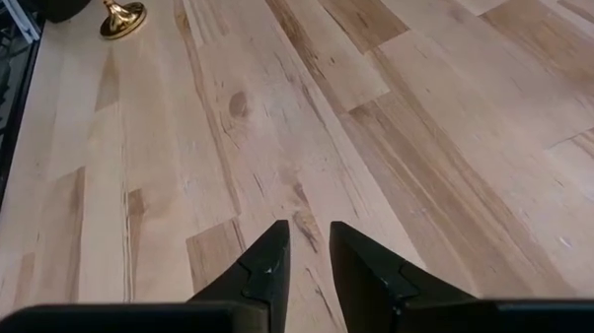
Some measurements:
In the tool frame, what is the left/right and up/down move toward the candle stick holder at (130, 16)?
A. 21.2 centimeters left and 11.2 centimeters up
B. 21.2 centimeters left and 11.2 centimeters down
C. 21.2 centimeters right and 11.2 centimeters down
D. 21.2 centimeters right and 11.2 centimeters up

A

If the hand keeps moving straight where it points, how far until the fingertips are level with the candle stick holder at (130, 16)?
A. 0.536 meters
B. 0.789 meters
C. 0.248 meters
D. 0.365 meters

D

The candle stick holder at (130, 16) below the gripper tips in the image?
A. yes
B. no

B

